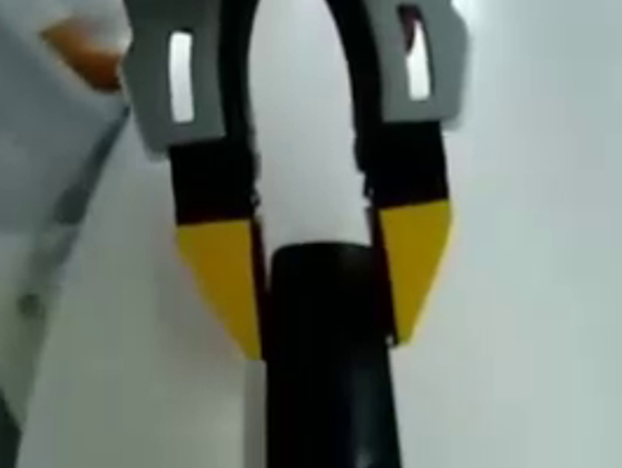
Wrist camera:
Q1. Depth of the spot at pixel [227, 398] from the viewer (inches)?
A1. 6.5

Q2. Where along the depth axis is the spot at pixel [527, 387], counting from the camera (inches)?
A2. 6.2

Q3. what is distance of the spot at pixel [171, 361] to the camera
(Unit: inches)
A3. 7.0

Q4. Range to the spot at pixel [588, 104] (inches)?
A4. 12.0

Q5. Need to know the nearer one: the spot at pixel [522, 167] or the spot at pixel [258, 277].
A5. spot at pixel [258, 277]

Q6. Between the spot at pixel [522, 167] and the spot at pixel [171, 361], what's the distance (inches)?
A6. 7.8

